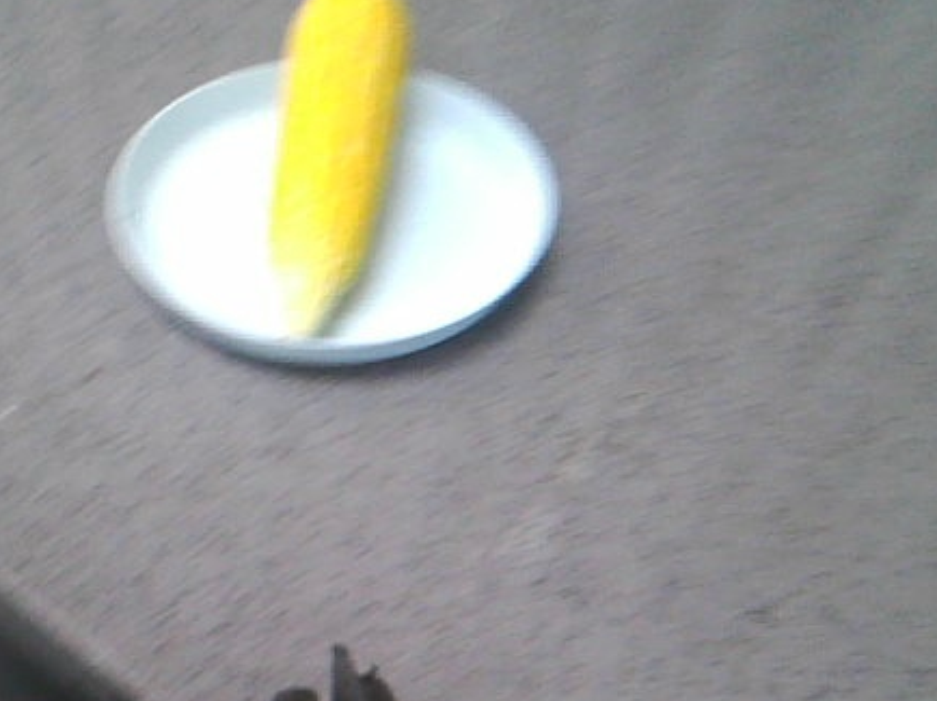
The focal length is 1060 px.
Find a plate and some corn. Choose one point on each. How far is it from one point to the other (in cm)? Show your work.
Plate: pixel (469, 214), depth ≈ 47.1 cm
Corn: pixel (350, 31), depth ≈ 45.3 cm
Gap across the image ≈ 9.0 cm
Depth gap = 47.1 - 45.3 = 1.8 cm
Straight-line distance = sqrt(gap across the image^2 + depth gap^2) = sqrt(9.0^2 + 1.8^2) = 9.2 cm
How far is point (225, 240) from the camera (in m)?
0.456
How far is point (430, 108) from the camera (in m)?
0.504
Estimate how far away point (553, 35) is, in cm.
56.9
